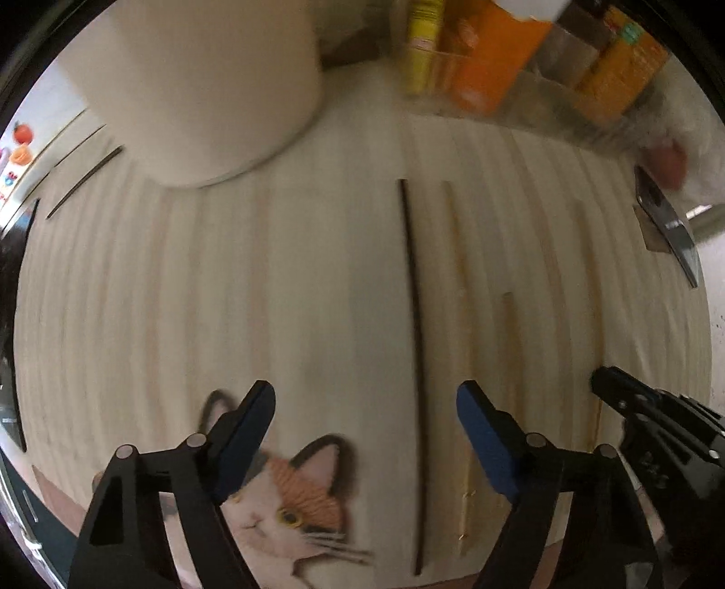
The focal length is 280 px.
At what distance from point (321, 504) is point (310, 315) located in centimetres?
11.9

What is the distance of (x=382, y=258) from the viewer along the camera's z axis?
0.17 meters

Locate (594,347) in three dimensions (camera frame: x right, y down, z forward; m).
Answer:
(0.174, 0.030, 0.150)

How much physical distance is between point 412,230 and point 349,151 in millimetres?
83

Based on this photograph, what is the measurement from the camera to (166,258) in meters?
0.18

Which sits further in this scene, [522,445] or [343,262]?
[343,262]

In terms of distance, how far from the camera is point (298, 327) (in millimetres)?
163

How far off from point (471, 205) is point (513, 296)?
68mm

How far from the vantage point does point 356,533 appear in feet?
0.44

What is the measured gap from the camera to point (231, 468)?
0.07 meters

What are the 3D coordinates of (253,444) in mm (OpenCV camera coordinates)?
(-39, 50, 88)

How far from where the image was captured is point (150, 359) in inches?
6.47

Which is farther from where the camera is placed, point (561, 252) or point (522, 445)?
point (561, 252)

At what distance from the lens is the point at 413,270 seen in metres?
0.17

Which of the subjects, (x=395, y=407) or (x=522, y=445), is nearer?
(x=522, y=445)

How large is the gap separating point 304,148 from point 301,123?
0.079ft

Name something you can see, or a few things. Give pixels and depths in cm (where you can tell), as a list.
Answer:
- dark chopstick (418, 344): 15.8 cm
- beige utensil holder (204, 86)

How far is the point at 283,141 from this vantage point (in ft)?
0.61
